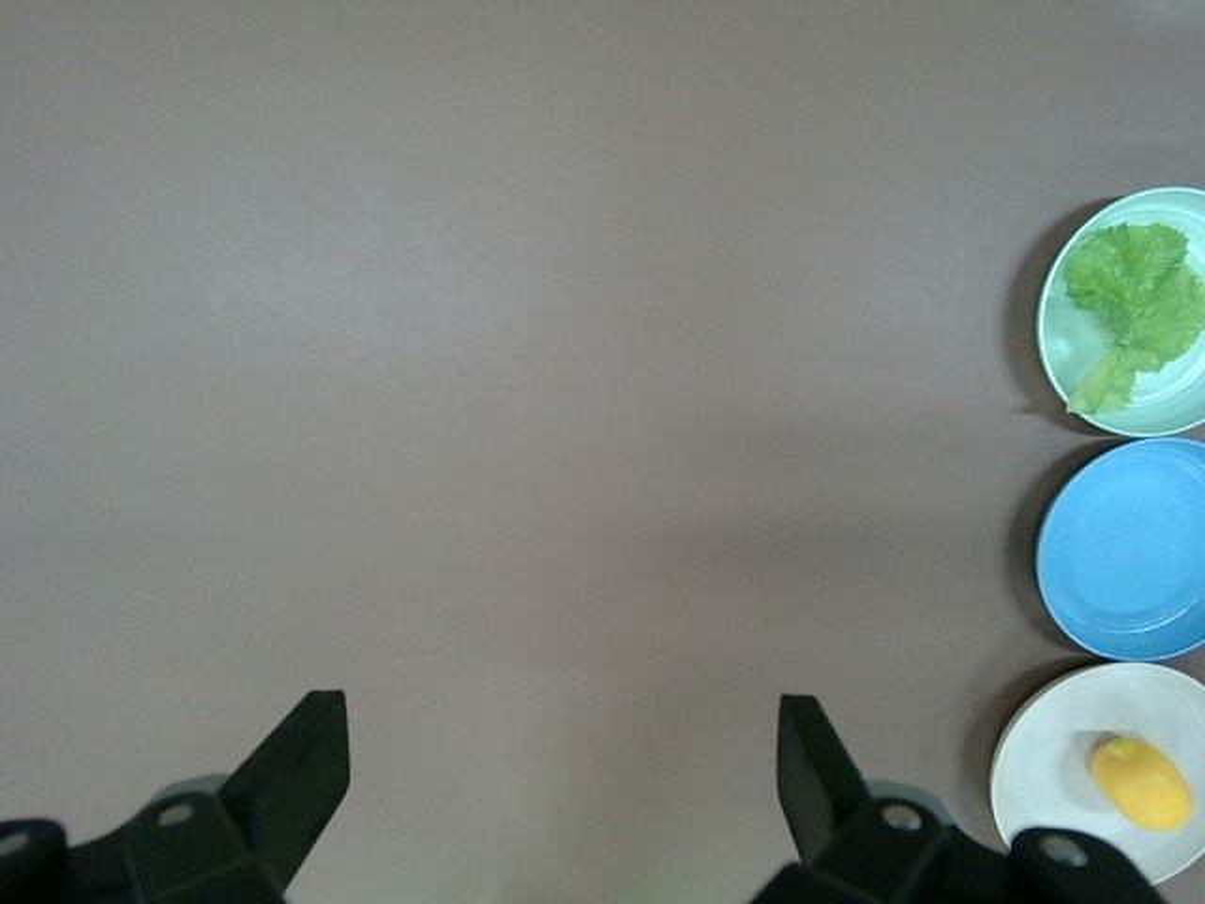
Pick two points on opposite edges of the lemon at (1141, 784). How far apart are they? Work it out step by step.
Actual size ≈ 6.0 cm
Edges: (1117, 808), (1168, 758)
Size in pixels = √((1168 − 1117)² + (808 − 758)²) = 71 px
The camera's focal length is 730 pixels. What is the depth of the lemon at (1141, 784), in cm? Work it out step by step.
Distance from the camera = focal length × actual size ÷ size in pixels = 730 × 6.0 ÷ 71 = 61.7 cm
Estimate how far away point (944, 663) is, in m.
0.654
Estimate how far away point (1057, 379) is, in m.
0.597
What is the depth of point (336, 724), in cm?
14.6
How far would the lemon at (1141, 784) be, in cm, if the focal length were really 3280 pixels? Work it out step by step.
Distance from the camera = focal length × actual size ÷ size in pixels = 3280 × 6.0 ÷ 71 = 277.2 cm
